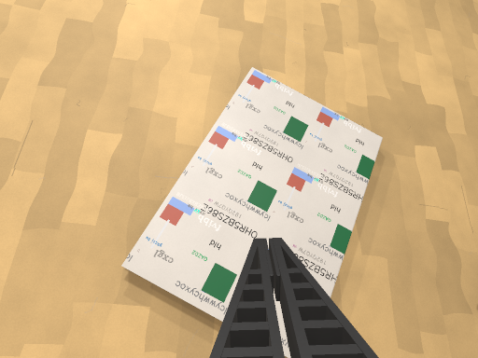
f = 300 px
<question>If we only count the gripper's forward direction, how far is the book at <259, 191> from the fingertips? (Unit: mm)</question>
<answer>106 mm forward.</answer>
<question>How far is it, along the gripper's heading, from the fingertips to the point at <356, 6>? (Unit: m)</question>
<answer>0.280 m in the pointing direction.</answer>
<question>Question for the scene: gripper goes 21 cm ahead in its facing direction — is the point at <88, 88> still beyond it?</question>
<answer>No.</answer>
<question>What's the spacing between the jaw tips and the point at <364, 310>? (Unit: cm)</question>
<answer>Distance is 14.4 cm.</answer>
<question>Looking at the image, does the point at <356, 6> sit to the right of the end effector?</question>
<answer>Yes.</answer>
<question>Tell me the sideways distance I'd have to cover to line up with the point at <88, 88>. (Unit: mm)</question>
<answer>That's 126 mm to the left.</answer>
